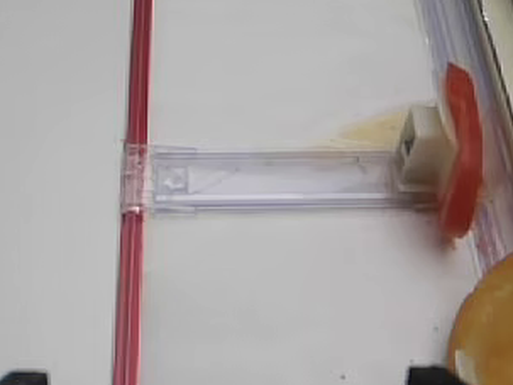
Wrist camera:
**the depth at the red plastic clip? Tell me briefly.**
Depth: 35.0 centimetres.

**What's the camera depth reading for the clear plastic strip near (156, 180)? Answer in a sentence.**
It's 40.8 centimetres away.

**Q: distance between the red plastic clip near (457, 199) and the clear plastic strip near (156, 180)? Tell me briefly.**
Estimated: 14.4 centimetres.

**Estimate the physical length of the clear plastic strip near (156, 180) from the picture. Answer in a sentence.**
I'd guess 13.5 centimetres.

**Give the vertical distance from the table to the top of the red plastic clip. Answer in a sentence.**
It reaches 5.6 centimetres.

